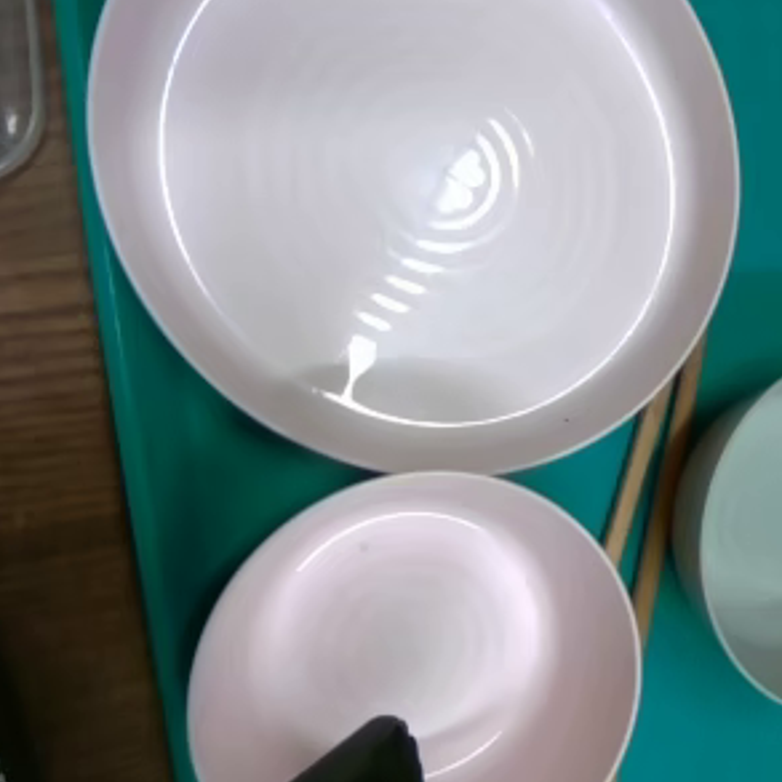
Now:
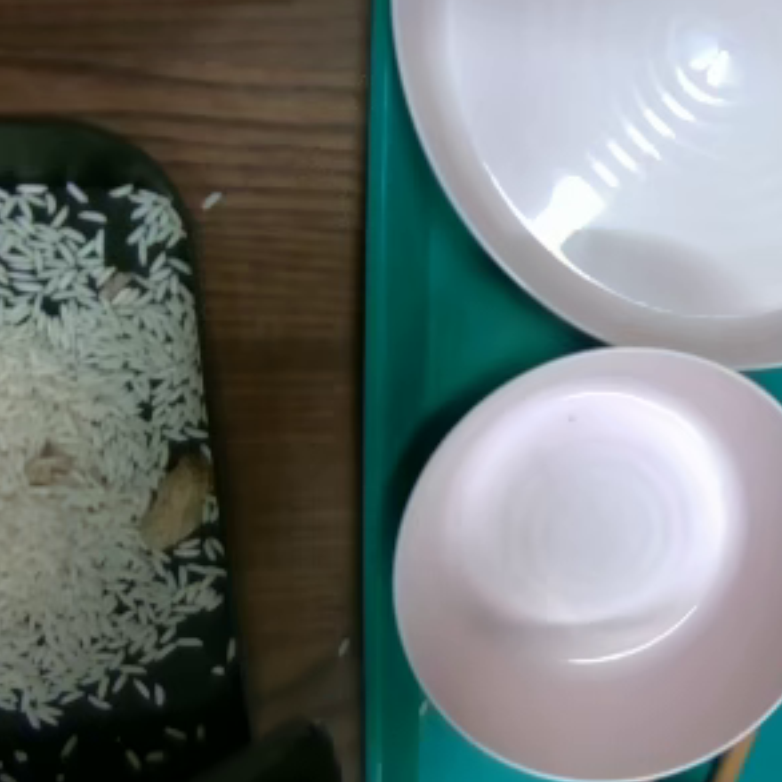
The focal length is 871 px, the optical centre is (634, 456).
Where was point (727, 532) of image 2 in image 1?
[540, 623]
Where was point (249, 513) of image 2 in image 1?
[39, 709]
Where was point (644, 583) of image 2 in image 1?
[469, 688]
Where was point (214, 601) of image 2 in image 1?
out of view
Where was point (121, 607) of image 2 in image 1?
out of view
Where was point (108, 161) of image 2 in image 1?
out of view
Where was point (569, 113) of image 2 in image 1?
[306, 258]
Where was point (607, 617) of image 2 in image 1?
[439, 730]
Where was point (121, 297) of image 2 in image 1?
out of view
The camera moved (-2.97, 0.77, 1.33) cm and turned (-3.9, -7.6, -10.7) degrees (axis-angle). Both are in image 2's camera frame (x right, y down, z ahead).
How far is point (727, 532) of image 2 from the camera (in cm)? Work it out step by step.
Same point in image 1: (540, 623)
Lens distortion: small
Corrected for the turn = (540, 623) rotated by (3.9, 7.6, 10.7) degrees = (632, 552)
Parallax in x = 632 - 727 = -95 px
Pixels from centre = 632 - 634 = -2 px
Depth = (focal length * move right - pixels from centre * move ahead) / parallax = (871 * (-2.97) - (-2) * 1.33) / (-95) = (-2586.87 - (-2.66)) / (-95) = -2584.21 / (-95) = 27.2 cm
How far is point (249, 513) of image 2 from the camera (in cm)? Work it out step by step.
Same point in image 1: (39, 709)
Lens distortion: too large to triangulate
Depth by eye ≈ 25.0 cm
